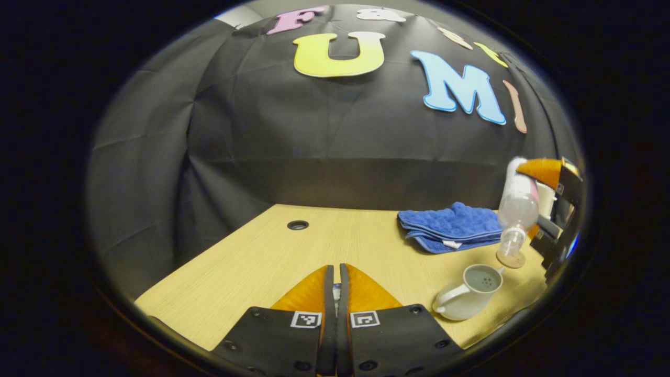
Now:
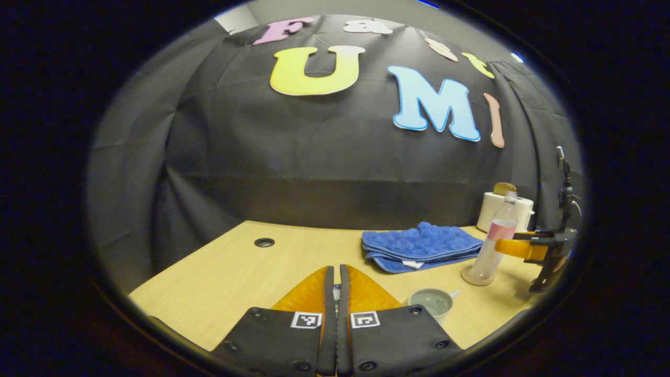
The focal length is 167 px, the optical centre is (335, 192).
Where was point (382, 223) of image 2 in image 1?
[417, 205]
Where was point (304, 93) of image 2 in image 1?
[332, 74]
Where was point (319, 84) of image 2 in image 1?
[345, 66]
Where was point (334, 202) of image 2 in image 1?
[369, 182]
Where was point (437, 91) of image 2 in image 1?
[461, 75]
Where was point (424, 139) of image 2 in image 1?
[455, 120]
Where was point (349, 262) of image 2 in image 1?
[385, 244]
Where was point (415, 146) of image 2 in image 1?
[446, 126]
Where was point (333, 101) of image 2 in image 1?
[361, 82]
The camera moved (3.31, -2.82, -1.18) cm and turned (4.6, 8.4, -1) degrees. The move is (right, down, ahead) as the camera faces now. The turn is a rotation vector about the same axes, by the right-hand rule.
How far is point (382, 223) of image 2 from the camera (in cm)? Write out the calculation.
Match in image 1: (417, 205)
Lens distortion: too large to triangulate
Estimated depth: about 54.6 cm
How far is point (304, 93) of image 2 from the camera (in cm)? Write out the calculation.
Match in image 1: (332, 74)
Lens distortion: too large to triangulate
Estimated depth: about 44.7 cm
